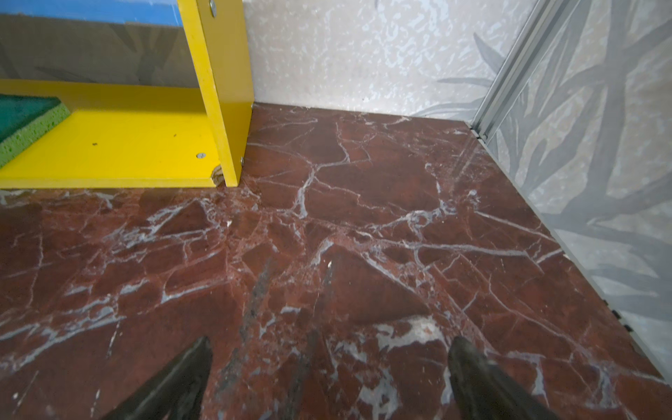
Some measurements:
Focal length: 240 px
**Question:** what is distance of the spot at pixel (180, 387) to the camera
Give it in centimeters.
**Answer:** 7.4

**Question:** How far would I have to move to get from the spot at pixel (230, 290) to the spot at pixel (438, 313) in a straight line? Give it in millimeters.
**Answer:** 165

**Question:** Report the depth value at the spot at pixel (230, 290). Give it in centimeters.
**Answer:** 18.4

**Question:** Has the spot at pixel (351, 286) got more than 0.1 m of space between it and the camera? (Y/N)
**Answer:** Y

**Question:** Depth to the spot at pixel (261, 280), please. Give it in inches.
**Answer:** 7.6

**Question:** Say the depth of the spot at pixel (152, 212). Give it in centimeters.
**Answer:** 22.5

